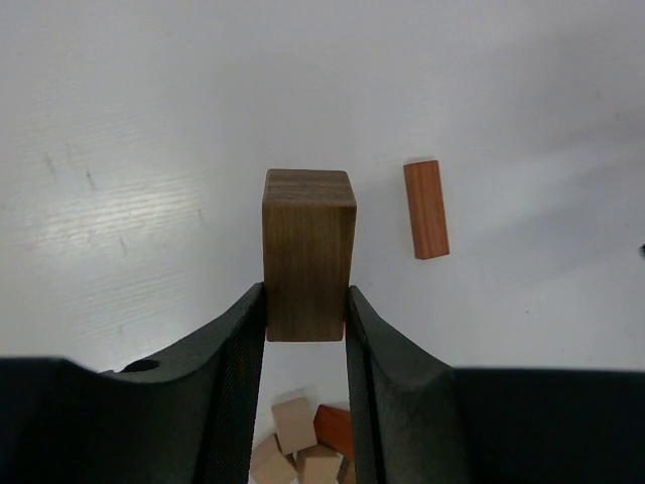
Prompt: Tell me how far into the scene the surface at x=471, y=200 sits, measured from the camera. In inches, please. Round it.
Response: 15 inches.

Prompt: The surface at x=127, y=214 closer than the surface at x=185, y=378? Answer yes or no.
Response: No.

Prompt: Give me the depth of the surface at x=479, y=113. In inches, please. Round it.
Response: 15 inches.

Prompt: Which one is farther, camera-wise: the surface at x=570, y=269 or the surface at x=96, y=272?
Response: The surface at x=570, y=269.

Prompt: Depth estimate for the surface at x=109, y=39, please. In inches, please. Round it.
Response: 12 inches.

Prompt: Find the real distance, not the image one, between the surface at x=471, y=200 and the surface at x=127, y=214. In inches, please. Round it.
Response: 12 inches.

